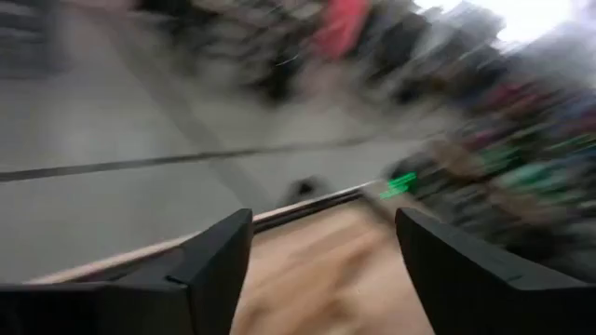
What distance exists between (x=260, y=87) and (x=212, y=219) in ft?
7.374

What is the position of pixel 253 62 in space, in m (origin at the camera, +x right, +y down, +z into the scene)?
(-0.541, -1.257, 3.534)

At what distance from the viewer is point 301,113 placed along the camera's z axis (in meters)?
3.437

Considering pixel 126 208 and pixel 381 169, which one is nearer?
pixel 126 208

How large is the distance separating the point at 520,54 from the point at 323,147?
309.6 cm

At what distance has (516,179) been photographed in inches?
60.74

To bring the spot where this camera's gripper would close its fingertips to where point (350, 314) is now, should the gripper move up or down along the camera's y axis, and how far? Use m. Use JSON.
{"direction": "down", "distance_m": 0.222}

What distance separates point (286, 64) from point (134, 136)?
78.39 inches

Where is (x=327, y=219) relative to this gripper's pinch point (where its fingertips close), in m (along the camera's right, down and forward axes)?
(0.053, 0.093, 0.580)

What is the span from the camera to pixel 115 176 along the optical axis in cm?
171.1

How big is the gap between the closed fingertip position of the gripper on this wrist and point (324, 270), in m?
0.484

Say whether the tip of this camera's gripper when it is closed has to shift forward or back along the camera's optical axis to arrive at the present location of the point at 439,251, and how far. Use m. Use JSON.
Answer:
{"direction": "back", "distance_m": 0.030}

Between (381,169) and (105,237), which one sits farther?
(381,169)

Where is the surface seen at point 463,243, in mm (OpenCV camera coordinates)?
(41, 18, 75)

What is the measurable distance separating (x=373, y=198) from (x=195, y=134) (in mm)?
1861

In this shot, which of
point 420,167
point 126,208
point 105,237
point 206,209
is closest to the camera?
point 105,237

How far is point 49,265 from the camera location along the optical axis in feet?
3.912

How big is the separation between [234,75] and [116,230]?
2.579 metres

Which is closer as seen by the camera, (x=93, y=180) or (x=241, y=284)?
(x=241, y=284)

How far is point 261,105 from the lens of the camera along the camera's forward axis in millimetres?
3267

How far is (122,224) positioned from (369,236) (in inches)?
50.83

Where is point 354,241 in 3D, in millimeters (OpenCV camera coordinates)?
(119, 156, 659)

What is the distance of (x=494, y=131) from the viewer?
5.920ft

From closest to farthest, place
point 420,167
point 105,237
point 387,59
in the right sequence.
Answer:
point 105,237 → point 420,167 → point 387,59

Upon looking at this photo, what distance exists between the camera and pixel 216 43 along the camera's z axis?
11.080 ft

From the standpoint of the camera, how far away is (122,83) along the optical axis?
256.9 cm

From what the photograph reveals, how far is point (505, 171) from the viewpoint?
1.569 m
